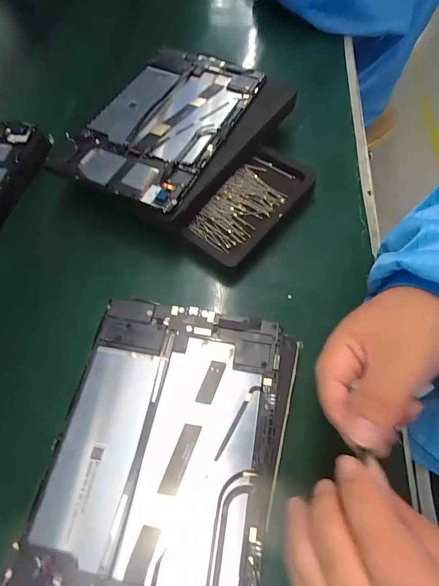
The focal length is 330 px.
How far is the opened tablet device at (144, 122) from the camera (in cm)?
36.6
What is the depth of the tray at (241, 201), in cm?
34.9
